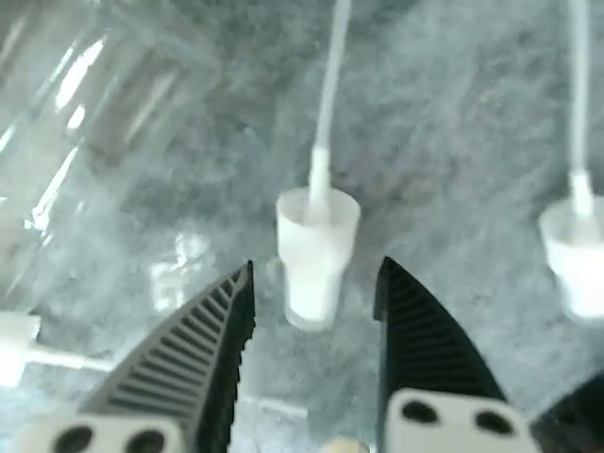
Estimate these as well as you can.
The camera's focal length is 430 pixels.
How far does the grey carpet located at (x=472, y=113) sit from the spot at pixel (x=368, y=163)? Report lengths in millimeters.
Answer: 32
Give me the range from the camera to the spot at pixel (x=541, y=388). Report lengths in millimeters.
Answer: 186
Let me know whether the grey carpet located at (x=472, y=113) is farther from the camera than 52 mm. (Y/N)
Answer: Y
What is the depth value of the spot at pixel (x=168, y=124)? Report lengths in millimeters.
Answer: 121
Quick one: depth of the spot at pixel (x=521, y=190)? Report lengths in millimeters.
Answer: 135
At what distance from the camera does the spot at pixel (x=409, y=171) appear? Report lengths in millimeters.
Answer: 130
